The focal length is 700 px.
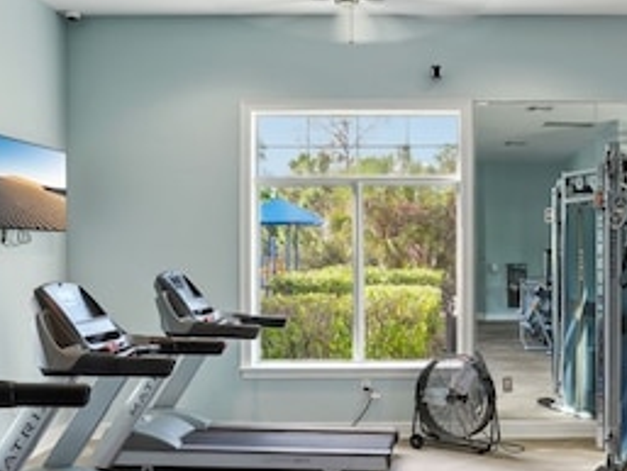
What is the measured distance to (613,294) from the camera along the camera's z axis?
413 centimetres

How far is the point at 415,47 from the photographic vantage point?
214 inches

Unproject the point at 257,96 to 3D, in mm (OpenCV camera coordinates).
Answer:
(-392, -1088, 5665)

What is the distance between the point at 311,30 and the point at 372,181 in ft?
4.16

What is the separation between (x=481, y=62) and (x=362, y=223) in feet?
5.21

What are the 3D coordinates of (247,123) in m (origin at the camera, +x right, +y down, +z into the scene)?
(-0.47, -0.88, 5.67)

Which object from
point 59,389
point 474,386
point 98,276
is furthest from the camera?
point 98,276

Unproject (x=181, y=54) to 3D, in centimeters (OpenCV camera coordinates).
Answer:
(-97, -142, 579)

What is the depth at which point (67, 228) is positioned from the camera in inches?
229

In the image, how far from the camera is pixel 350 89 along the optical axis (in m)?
5.51

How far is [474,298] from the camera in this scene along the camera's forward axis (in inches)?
212

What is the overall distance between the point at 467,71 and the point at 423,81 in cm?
35

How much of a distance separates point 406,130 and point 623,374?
2.51 m

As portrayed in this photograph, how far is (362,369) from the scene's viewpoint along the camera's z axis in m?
5.52

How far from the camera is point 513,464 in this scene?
457 cm

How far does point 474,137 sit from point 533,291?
5.50 feet

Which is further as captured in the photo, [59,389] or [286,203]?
[286,203]

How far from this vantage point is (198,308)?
4759mm

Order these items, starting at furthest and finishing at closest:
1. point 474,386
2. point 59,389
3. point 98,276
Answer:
point 98,276 > point 474,386 > point 59,389

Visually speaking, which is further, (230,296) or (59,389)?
(230,296)

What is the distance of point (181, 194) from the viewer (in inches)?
227

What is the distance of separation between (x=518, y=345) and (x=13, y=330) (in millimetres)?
3835
